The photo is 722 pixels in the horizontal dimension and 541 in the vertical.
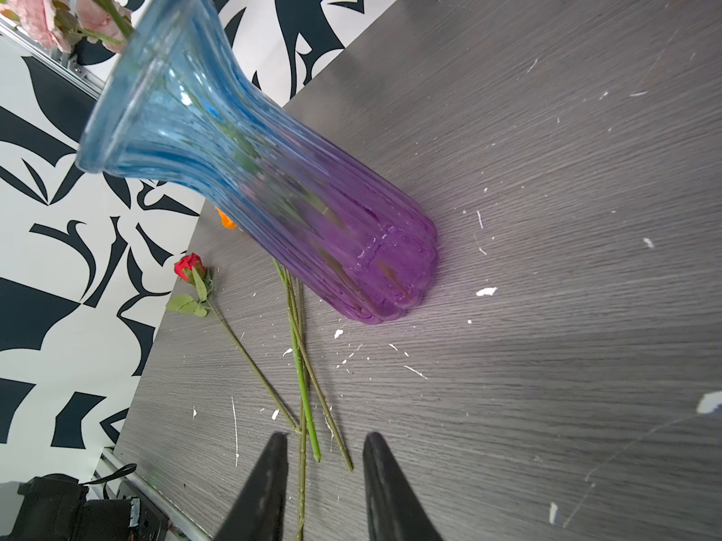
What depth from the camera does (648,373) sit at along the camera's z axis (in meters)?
0.157

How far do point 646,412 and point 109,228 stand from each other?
0.923 meters

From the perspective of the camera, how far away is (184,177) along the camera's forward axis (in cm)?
14.5

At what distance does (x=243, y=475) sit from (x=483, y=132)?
0.385 meters

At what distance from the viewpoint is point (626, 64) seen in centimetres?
22.4

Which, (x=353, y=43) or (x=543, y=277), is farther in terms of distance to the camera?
(x=353, y=43)

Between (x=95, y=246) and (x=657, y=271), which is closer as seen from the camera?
(x=657, y=271)

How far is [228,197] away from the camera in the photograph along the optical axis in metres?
0.159

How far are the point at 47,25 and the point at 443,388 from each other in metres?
0.601

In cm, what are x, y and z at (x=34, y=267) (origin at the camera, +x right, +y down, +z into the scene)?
(-68.2, -0.8, 55.7)

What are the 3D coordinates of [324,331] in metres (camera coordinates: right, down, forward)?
(-0.040, 0.058, 0.307)

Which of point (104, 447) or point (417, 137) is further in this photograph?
point (104, 447)

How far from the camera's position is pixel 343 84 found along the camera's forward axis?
515 millimetres

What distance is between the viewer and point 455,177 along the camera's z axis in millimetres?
278

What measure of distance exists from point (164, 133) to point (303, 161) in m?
0.068

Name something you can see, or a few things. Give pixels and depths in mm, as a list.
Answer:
- blue-and-purple vase [288,187]: 165 mm

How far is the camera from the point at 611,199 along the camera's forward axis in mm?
196

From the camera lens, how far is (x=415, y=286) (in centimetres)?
22.7
